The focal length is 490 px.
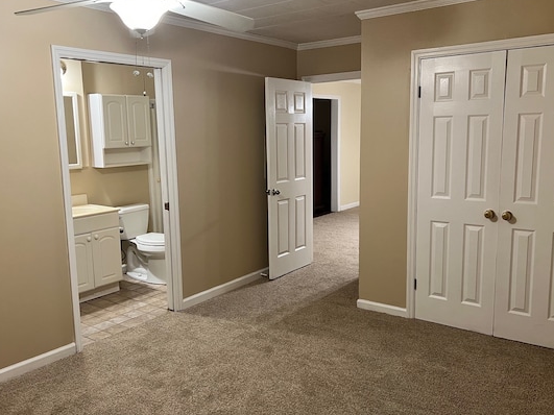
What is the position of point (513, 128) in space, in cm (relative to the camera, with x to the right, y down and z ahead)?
(154, -51, 324)

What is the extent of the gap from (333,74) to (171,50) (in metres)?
1.80

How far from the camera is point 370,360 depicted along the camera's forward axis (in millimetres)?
3160

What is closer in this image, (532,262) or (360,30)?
(532,262)

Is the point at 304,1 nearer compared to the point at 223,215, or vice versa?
the point at 304,1

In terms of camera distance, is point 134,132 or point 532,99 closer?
point 532,99

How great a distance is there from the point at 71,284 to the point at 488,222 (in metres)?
2.86

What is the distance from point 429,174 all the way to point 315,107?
17.6 feet

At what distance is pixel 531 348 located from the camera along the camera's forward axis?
3.29 meters

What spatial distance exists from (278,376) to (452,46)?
2480mm

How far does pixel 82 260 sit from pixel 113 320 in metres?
0.64

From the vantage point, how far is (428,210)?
3655 mm

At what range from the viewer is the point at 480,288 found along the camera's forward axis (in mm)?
3512

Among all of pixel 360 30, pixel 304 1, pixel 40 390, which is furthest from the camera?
pixel 360 30

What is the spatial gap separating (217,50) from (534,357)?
332 cm

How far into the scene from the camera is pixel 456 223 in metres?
3.55

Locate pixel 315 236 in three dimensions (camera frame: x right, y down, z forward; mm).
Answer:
(537, 401, 6892)

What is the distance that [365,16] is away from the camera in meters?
3.70

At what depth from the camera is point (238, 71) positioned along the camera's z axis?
4468mm

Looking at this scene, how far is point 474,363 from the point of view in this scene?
10.2 ft

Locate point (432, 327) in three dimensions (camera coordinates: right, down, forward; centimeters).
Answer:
(114, 89, 365)

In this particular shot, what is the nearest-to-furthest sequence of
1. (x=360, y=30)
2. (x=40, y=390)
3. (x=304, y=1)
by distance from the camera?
(x=40, y=390)
(x=304, y=1)
(x=360, y=30)

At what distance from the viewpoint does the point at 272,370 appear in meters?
3.04
